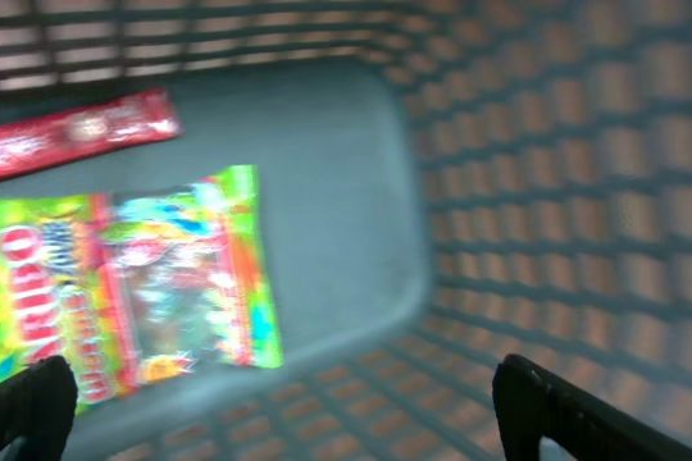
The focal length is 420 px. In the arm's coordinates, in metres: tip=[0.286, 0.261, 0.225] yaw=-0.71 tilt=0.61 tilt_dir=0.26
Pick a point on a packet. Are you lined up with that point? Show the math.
Packet: at (45, 292)
Where the gripper would land, going straight down: (181, 292)
Error right in the image: about -0.078 m
Error up in the image: about 0.002 m
Image right, in the arm's axes = (cos(yaw), sin(yaw)) = (cos(-0.71), sin(-0.71)) = (0.758, -0.652)
Image up, in the arm's axes = (-sin(yaw), cos(yaw)) = (0.652, 0.758)
Move = error right * image right + error up * image up = -0.078 * (0.758, -0.652) + 0.002 * (0.652, 0.758) = (-0.058, 0.052) m
Goal = tip + move = (0.286, 0.261) + (-0.058, 0.052) = (0.228, 0.313) m
Length of the move = sqrt((-0.058)^2 + 0.052^2) = 0.078 m
Lined up (within 0.02 m)? 0.078 >= 0.02, so no
